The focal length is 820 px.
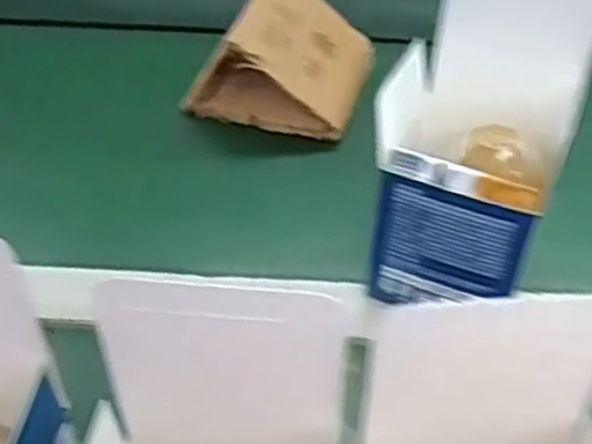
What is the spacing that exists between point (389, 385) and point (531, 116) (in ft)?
0.739

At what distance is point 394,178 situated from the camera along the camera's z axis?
415mm

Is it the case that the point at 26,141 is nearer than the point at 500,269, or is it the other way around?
the point at 500,269

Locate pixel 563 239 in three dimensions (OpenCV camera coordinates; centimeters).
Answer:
(32.2, 2.1, 97.4)

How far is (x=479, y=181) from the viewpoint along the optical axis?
0.402 meters

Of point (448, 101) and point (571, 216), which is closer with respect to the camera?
point (448, 101)

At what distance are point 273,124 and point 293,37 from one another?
0.201 feet

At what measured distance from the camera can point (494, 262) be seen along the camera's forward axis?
417 millimetres

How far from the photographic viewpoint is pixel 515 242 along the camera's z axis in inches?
15.89

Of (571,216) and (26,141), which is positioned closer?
(571,216)

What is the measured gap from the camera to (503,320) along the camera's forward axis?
0.251 metres

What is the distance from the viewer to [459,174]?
1.331 feet

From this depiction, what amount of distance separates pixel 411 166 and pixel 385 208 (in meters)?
0.029

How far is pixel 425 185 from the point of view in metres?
0.412

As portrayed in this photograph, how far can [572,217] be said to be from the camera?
3.180 ft

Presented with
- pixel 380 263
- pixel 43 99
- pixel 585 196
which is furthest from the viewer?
pixel 43 99

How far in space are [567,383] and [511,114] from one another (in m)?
0.205

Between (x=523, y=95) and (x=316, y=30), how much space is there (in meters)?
0.200

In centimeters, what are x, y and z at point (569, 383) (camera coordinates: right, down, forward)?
(9.4, 5.5, 27.4)

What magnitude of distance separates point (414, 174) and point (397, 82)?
0.047 metres

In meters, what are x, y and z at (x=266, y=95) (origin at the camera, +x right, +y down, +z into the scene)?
(-0.021, -0.089, 0.585)

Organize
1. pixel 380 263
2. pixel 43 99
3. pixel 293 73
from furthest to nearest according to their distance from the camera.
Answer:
1. pixel 43 99
2. pixel 293 73
3. pixel 380 263

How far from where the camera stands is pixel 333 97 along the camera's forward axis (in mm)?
568
